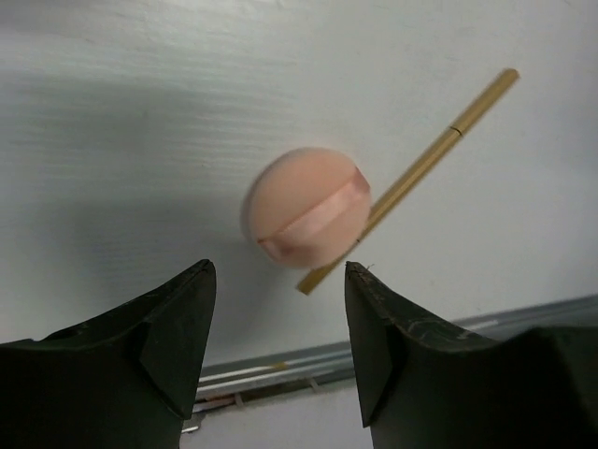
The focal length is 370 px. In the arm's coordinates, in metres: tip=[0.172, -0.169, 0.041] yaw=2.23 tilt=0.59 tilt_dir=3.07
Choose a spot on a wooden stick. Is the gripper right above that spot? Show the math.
Wooden stick: pixel (411, 178)
Going straight down, the gripper lands at: (262, 247)
Offset right in the picture ≈ 0.083 m
Offset up in the picture ≈ 0.021 m
Picture right, in the arm's axes = (cos(yaw), sin(yaw)) = (cos(2.23), sin(2.23)) = (-0.612, 0.790)
Picture up, in the arm's axes = (-sin(yaw), cos(yaw)) = (-0.790, -0.612)
Move = offset right * picture right + offset up * picture up = 0.083 * (-0.612, 0.790) + 0.021 * (-0.790, -0.612) = (-0.067, 0.053) m
Target = tip + move = (0.172, -0.169) + (-0.067, 0.053) = (0.105, -0.116) m
Distance to move = sqrt((-0.067)^2 + 0.053^2) = 0.085 m
Lined up (within 0.02 m)? 0.085 >= 0.02, so no
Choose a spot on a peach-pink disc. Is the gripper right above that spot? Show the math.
Peach-pink disc: pixel (306, 217)
Going straight down, the gripper lands at: (262, 247)
Offset right in the picture ≈ 0.022 m
Offset up in the picture ≈ 0.012 m
Picture right, in the arm's axes = (cos(yaw), sin(yaw)) = (cos(2.23), sin(2.23)) = (-0.612, 0.790)
Picture up, in the arm's axes = (-sin(yaw), cos(yaw)) = (-0.790, -0.612)
Move = offset right * picture right + offset up * picture up = 0.022 * (-0.612, 0.790) + 0.012 * (-0.790, -0.612) = (-0.023, 0.010) m
Target = tip + move = (0.172, -0.169) + (-0.023, 0.010) = (0.149, -0.159) m
Distance to move = sqrt((-0.023)^2 + 0.010^2) = 0.025 m
Lined up (within 0.02 m)? 0.025 >= 0.02, so no
